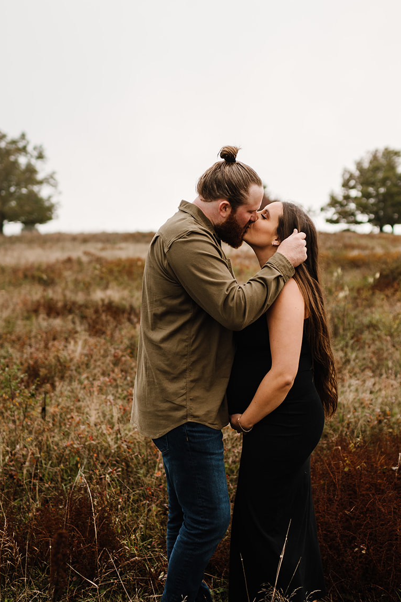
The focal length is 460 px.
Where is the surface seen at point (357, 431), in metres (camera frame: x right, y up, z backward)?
(1.41, -1.16, -4.07)

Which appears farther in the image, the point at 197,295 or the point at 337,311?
the point at 337,311

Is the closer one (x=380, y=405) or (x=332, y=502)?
(x=332, y=502)

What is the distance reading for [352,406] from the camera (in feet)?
14.9

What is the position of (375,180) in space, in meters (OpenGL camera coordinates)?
(16.02, 11.03, -40.83)

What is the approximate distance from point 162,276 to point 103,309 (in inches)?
245

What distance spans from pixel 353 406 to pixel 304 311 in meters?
2.63

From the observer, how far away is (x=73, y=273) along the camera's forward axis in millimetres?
12564

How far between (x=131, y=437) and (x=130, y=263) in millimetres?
9422

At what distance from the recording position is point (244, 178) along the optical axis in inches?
88.1

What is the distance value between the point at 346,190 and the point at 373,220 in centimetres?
409

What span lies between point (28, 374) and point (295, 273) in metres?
4.16

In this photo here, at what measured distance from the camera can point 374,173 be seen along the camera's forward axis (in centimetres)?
4204

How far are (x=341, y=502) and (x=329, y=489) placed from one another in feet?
0.54

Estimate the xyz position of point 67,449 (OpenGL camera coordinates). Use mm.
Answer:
(-1110, -1245, -3978)

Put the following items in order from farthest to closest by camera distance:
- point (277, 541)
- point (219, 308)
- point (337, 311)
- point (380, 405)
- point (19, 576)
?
point (337, 311) → point (380, 405) → point (19, 576) → point (277, 541) → point (219, 308)

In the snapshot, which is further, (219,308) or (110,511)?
(110,511)

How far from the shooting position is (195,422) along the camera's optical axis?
7.14 ft

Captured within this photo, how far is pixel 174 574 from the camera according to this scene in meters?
2.29

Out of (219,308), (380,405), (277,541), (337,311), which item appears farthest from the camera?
(337,311)

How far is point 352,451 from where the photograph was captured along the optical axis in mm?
3510

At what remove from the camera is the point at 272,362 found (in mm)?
2258

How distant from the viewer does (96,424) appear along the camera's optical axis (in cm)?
431
